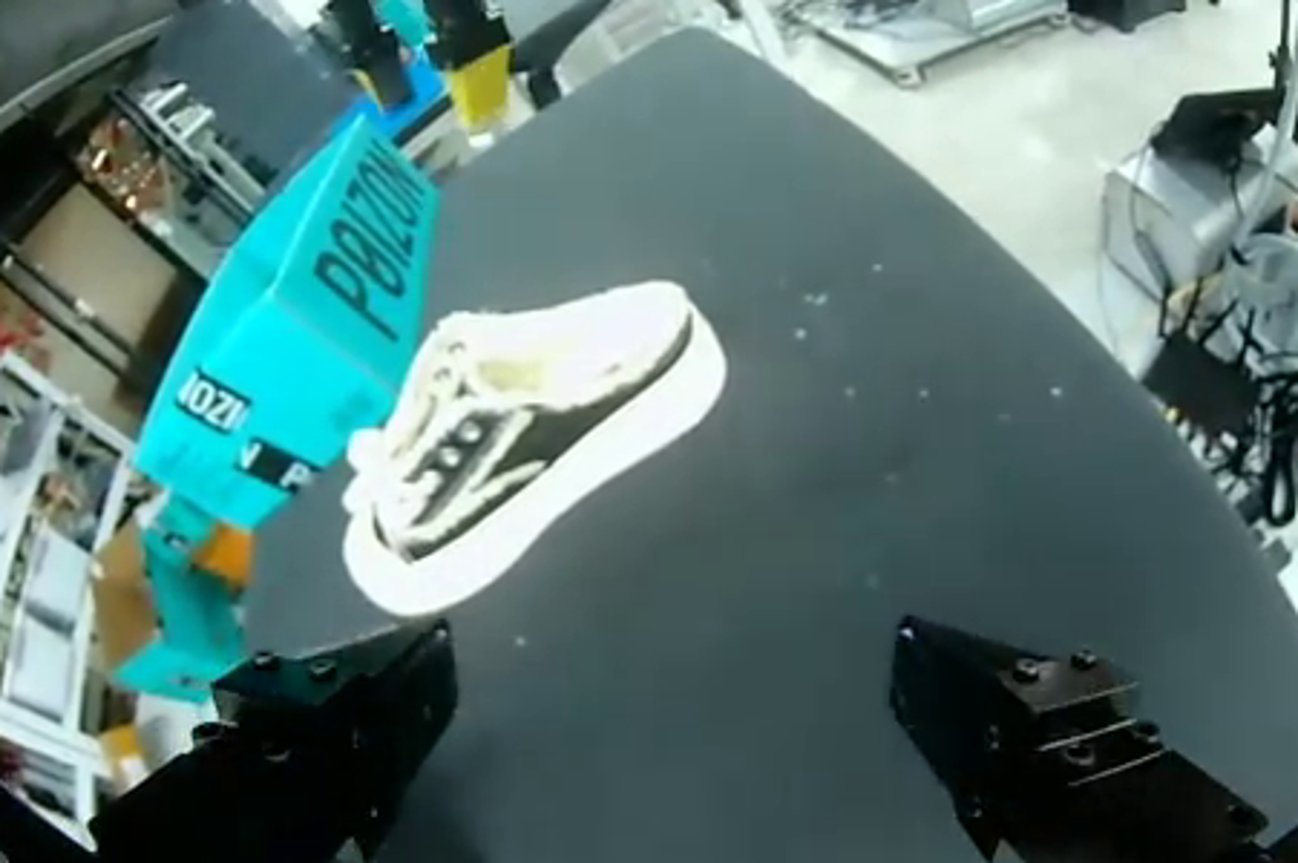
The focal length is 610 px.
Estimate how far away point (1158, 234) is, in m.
0.705
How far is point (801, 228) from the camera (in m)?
0.363
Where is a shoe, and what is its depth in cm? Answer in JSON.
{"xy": [522, 409], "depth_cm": 26.8}
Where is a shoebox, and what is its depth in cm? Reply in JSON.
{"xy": [297, 343], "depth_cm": 39.9}
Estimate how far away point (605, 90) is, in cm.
65.1
